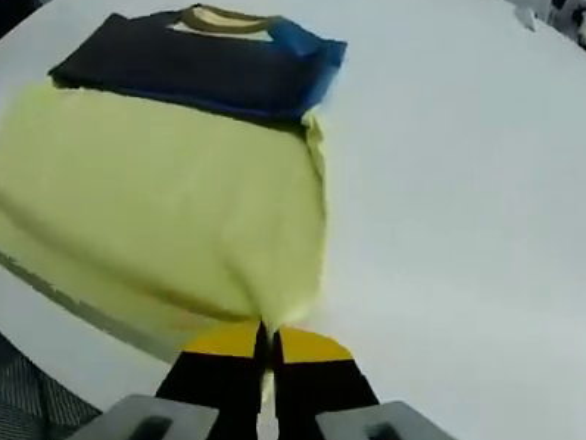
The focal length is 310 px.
- Estimate the camera's range to point (177, 340).
(A) 11 inches
(B) 6 inches
(C) 18 inches
(D) 30 inches
- B
- Estimate the camera's range to point (474, 381).
(A) 7 inches
(B) 9 inches
(C) 5 inches
- A
- Estimate the camera's range to point (158, 209).
(A) 14 inches
(B) 8 inches
(C) 25 inches
- B
